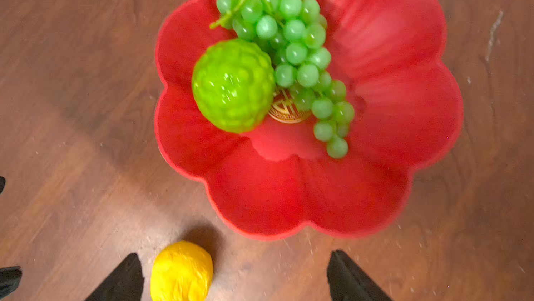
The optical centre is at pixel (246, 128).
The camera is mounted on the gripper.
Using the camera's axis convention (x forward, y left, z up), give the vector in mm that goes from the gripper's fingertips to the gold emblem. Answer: 158, -50, 66
